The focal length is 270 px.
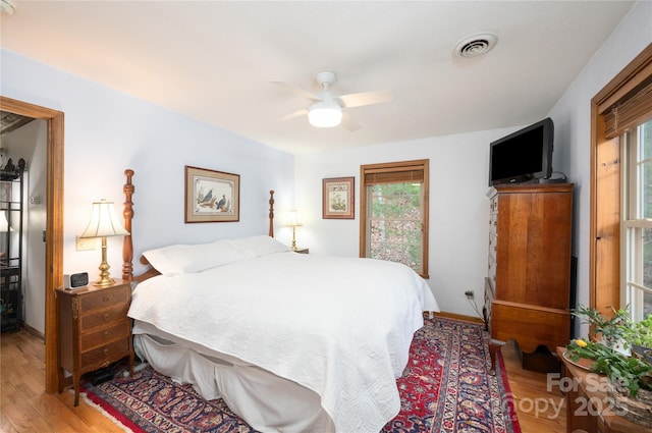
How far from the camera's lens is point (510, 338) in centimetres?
214

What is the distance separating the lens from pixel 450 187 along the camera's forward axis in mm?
3588

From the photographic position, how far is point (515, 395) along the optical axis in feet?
6.57

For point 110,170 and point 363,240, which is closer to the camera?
point 110,170

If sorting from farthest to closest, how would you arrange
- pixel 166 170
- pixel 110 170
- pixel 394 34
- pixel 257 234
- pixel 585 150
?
pixel 257 234, pixel 166 170, pixel 110 170, pixel 585 150, pixel 394 34

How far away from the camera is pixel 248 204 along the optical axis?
3807 mm

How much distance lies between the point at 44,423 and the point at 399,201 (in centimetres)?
406

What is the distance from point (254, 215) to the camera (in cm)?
392

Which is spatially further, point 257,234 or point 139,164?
point 257,234

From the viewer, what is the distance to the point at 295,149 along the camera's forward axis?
4359 mm

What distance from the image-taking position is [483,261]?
3400mm

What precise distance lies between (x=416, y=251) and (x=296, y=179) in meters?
2.33

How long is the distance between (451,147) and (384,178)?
1007mm

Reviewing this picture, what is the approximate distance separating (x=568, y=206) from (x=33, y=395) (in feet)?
13.8

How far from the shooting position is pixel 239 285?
6.56ft

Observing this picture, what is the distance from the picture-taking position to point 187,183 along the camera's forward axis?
298 cm

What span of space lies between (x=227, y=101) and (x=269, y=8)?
1317mm

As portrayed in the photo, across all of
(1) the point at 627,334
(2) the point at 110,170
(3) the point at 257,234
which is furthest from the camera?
(3) the point at 257,234

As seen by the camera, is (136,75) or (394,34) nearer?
(394,34)

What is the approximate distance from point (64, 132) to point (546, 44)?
135 inches

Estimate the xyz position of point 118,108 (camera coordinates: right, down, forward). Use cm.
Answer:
(-184, -96, 237)

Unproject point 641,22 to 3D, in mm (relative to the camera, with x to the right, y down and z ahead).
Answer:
(1552, -953, 1314)

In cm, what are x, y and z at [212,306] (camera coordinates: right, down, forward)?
(-77, 61, 182)
